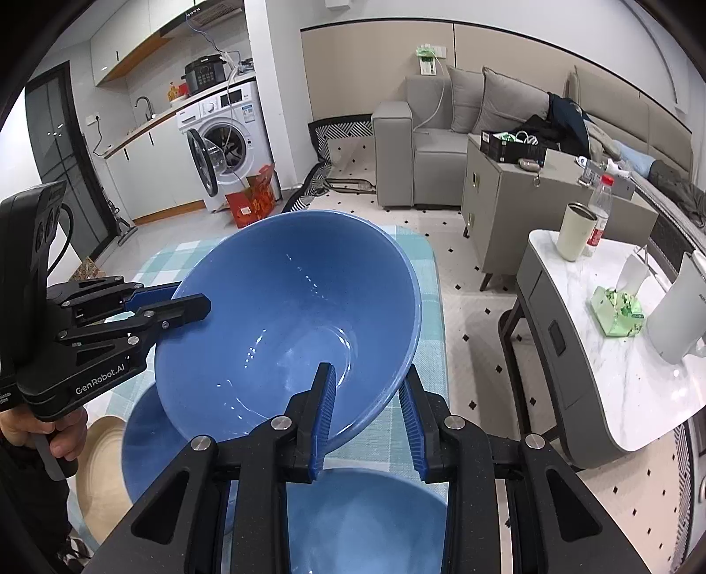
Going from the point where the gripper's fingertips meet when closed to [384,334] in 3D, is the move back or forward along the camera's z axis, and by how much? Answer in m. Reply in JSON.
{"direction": "forward", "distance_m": 0.032}

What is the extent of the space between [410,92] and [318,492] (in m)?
1.95

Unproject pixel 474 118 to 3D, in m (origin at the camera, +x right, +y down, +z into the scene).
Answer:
(0.644, -1.114, 1.233)

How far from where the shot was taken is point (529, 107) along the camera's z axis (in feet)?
3.19

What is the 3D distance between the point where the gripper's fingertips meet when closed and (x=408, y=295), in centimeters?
4.8

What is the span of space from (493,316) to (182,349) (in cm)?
92.4

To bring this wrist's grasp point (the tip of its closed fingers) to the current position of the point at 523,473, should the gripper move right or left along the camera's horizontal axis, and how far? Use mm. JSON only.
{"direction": "right", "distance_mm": 43}

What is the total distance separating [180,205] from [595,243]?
8.441 ft

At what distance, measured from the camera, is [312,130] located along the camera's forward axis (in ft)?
5.41

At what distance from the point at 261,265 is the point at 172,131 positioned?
80.09 inches

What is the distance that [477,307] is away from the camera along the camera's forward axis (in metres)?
0.91

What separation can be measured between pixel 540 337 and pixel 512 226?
1.118ft

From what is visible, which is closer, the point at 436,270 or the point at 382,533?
the point at 382,533

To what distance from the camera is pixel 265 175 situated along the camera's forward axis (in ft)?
4.39

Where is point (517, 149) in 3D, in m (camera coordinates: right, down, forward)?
(0.424, -0.440, 0.579)

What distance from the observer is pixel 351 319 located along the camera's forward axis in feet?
0.64

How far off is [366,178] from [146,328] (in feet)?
6.05

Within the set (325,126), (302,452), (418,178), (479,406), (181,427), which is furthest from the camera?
(325,126)

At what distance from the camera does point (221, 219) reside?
1597mm

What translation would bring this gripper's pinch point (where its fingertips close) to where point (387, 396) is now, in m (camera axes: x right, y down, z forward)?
(0.008, 0.000, -0.024)

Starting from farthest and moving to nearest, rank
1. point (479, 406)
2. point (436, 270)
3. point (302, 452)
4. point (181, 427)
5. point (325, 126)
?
point (325, 126), point (479, 406), point (436, 270), point (181, 427), point (302, 452)

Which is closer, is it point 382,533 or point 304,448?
point 304,448

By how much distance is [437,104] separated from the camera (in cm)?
135.2

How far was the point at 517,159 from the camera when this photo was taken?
601 mm

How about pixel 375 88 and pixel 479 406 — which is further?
pixel 375 88

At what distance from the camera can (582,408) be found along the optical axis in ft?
1.16

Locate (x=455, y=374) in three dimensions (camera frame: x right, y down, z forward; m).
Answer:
(0.262, 0.203, 0.753)
